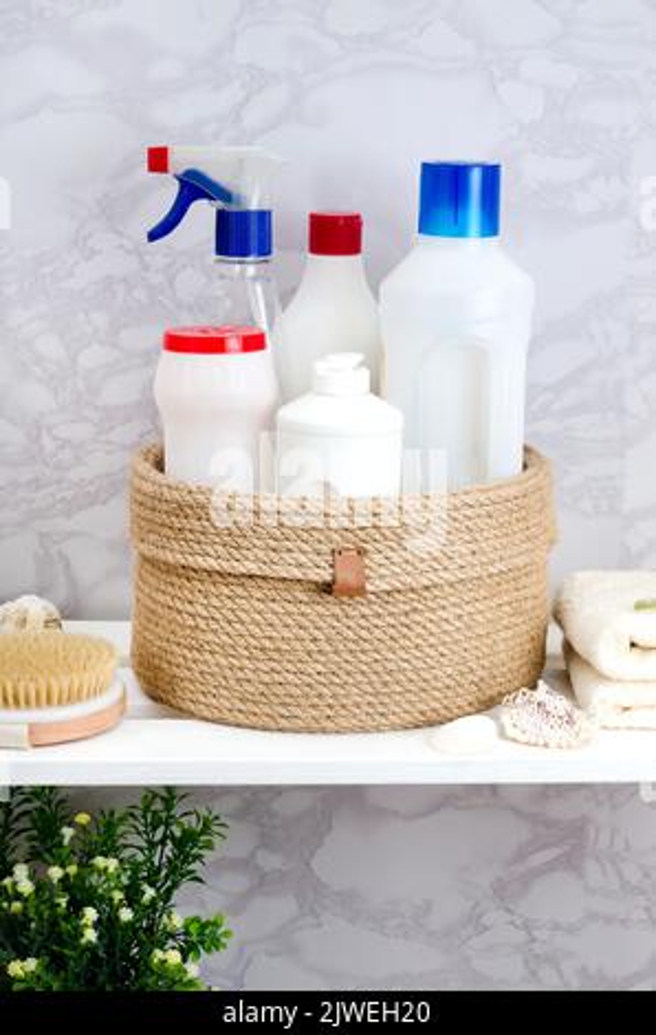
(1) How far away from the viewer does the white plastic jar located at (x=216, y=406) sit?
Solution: Measured from the camera, the white plastic jar located at (x=216, y=406) is 164.0 cm away.
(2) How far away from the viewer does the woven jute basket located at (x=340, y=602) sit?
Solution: Measured from the camera, the woven jute basket located at (x=340, y=602) is 162.4 cm away.
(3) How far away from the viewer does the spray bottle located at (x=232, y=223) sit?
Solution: Measured from the camera, the spray bottle located at (x=232, y=223) is 170.6 cm away.
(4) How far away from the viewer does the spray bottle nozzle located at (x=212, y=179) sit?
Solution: Measured from the camera, the spray bottle nozzle located at (x=212, y=179) is 172.1 cm away.
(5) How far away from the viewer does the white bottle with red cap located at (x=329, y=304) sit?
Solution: Measured from the camera, the white bottle with red cap located at (x=329, y=304) is 172.3 cm away.
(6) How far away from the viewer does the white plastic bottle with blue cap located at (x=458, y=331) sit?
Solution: Measured from the camera, the white plastic bottle with blue cap located at (x=458, y=331) is 165.9 cm away.
